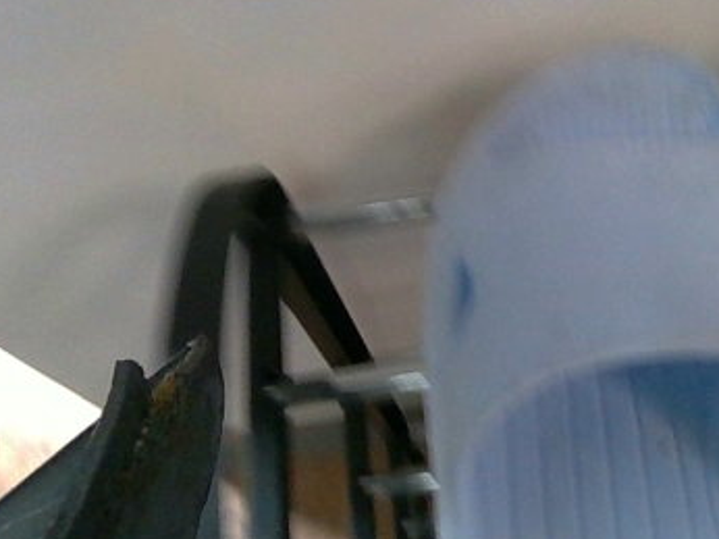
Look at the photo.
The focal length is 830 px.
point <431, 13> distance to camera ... 0.238 m.
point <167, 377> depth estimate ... 0.090 m.
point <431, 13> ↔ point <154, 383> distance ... 0.178 m.
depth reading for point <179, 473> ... 0.090 m.
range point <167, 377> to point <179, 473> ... 0.010 m.
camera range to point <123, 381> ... 0.086 m.
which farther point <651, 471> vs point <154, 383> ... Point <651, 471>.
